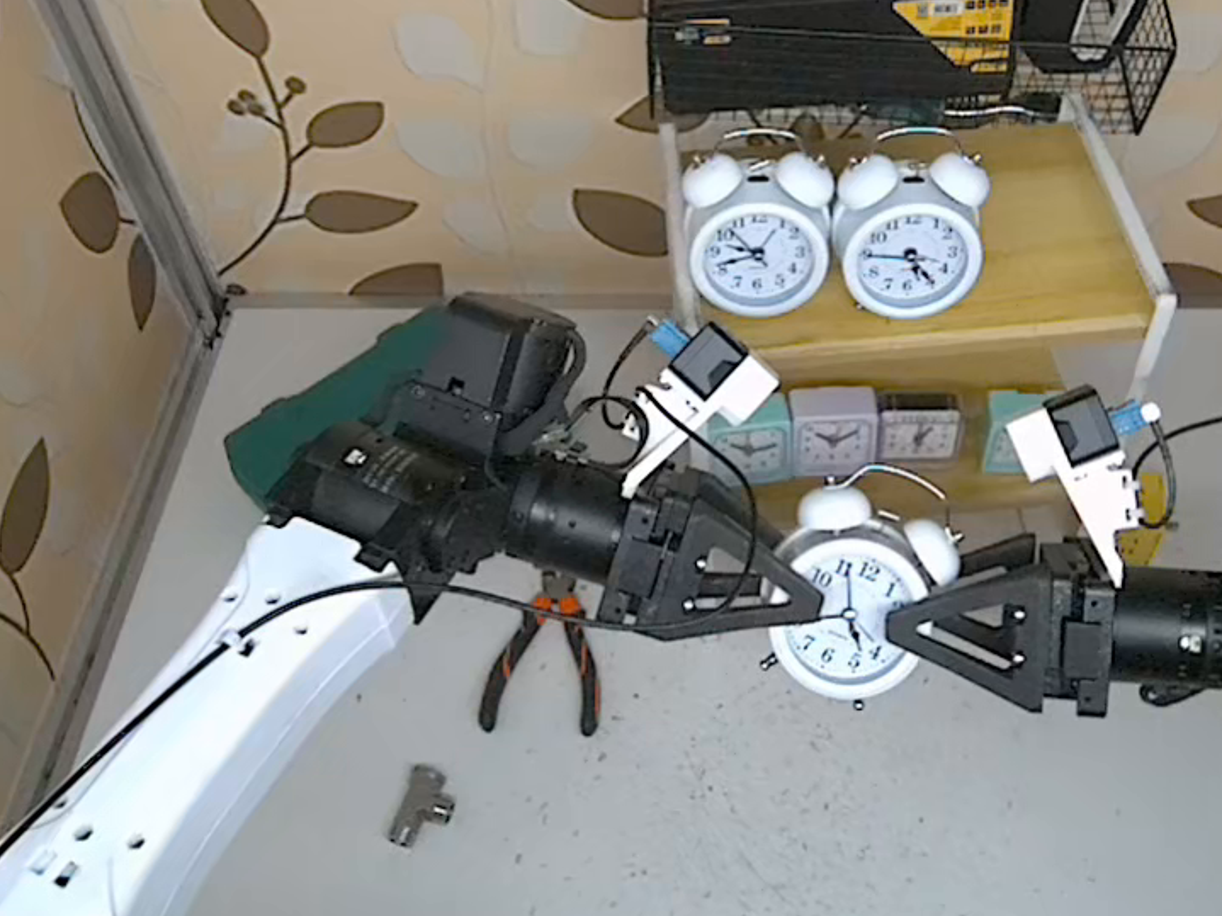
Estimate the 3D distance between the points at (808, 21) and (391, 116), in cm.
43.5
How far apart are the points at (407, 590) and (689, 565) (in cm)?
13.2
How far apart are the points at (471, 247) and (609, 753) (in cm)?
52.7
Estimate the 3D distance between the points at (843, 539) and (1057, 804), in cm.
41.6
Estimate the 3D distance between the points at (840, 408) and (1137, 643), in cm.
32.3
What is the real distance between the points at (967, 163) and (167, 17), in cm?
70.3
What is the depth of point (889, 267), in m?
0.73
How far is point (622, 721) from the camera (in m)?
0.95
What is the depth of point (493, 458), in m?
0.57
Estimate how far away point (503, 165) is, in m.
1.14
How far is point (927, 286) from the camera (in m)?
0.74
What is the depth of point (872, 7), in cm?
83.8
